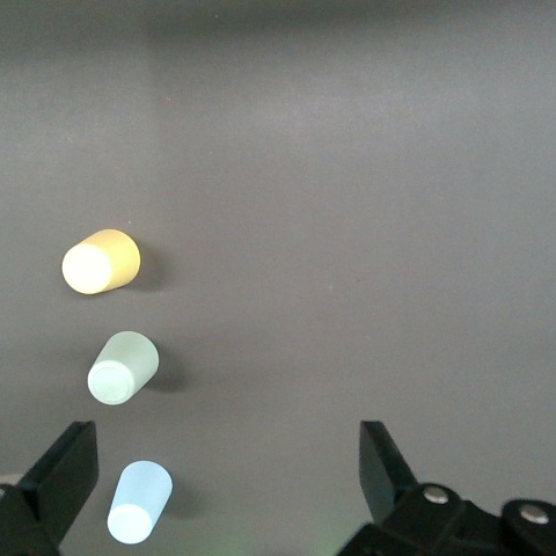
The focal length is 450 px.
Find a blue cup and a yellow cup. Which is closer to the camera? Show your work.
Blue cup: at (141, 502), depth ≈ 56.6 cm
Yellow cup: at (100, 264), depth ≈ 49.4 cm
Comparison: 49.4 < 56.6
Closer to the camera: yellow cup
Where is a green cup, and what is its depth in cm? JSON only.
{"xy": [122, 368], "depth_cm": 51.4}
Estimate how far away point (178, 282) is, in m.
0.58
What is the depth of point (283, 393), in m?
0.61
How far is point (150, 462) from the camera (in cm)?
63.6
